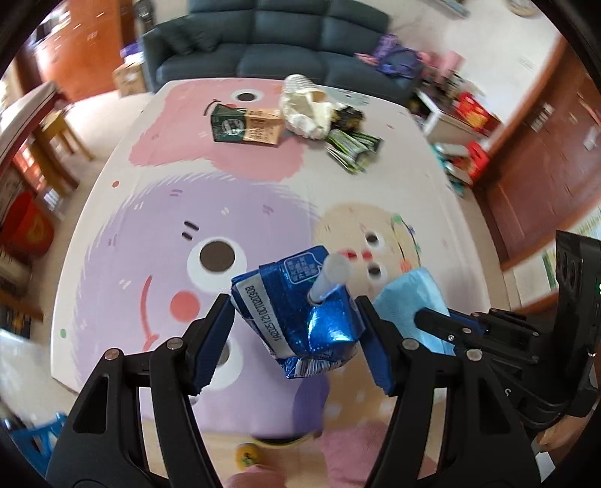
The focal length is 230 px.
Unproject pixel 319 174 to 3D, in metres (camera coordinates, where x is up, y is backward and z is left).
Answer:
(0.091, -0.337, -0.038)

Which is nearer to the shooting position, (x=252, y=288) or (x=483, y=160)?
(x=252, y=288)

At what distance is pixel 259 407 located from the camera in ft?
0.579

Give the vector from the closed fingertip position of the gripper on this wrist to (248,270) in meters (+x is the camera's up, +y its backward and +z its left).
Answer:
(-0.004, -0.117, 0.050)

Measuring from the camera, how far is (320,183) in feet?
1.075

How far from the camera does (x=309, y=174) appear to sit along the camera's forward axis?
33.4 cm

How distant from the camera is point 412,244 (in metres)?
0.302

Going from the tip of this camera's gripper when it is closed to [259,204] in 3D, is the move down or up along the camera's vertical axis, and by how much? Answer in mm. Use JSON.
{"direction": "up", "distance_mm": 75}

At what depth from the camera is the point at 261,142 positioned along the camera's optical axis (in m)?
0.354

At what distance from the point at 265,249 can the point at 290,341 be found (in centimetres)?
17.8

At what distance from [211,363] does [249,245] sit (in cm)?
19.0

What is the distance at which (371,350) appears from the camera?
82 millimetres

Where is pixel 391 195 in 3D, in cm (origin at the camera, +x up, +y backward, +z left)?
(6.4, -34.3, -15.6)

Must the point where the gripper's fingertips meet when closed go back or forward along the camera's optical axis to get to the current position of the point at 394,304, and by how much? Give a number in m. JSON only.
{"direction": "forward", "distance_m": 0.040}

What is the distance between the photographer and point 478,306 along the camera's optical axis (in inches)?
10.53

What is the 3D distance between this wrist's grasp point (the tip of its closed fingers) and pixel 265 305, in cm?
3.9

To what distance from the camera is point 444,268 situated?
0.291 meters

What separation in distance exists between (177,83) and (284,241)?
1.720 feet

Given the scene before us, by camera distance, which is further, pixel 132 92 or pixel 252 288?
pixel 132 92

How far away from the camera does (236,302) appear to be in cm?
9.9

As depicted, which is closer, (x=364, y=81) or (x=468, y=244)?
(x=468, y=244)

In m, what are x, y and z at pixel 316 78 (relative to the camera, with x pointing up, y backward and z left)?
(1.095, -1.342, -0.158)

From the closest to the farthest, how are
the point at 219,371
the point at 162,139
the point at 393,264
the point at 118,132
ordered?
the point at 219,371, the point at 393,264, the point at 162,139, the point at 118,132

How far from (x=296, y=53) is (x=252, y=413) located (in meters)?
2.067

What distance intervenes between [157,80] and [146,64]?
0.171 metres

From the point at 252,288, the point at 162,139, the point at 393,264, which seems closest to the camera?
the point at 252,288

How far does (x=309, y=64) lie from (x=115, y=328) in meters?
1.769
